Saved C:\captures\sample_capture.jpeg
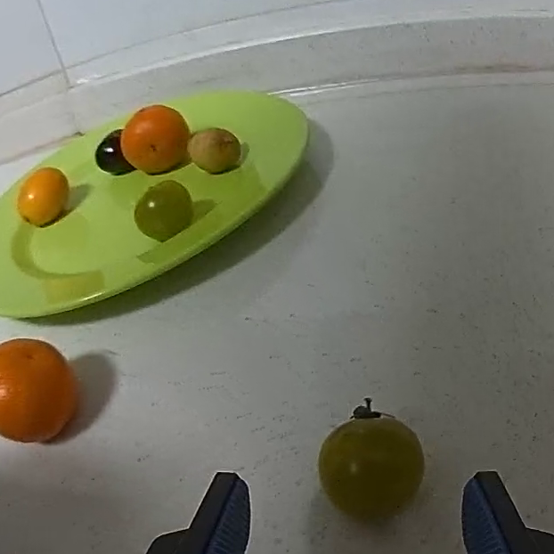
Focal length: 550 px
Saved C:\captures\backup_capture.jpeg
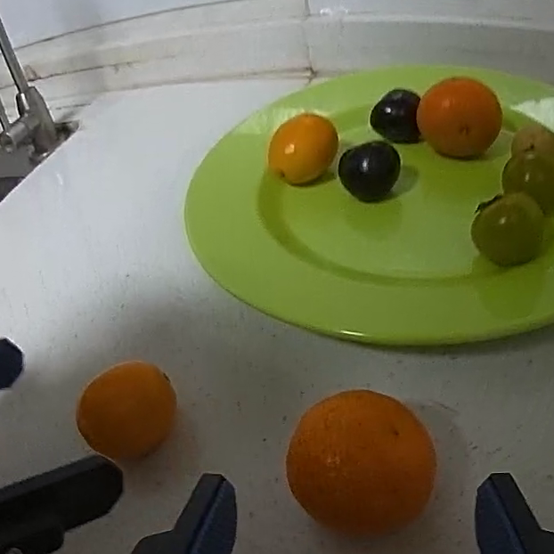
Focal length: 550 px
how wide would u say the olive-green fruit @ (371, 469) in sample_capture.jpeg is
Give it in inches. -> 1.1
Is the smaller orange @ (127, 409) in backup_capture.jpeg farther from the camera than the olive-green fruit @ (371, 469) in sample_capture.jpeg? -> Yes.
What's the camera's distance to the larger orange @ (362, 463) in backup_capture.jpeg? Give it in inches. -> 5.2
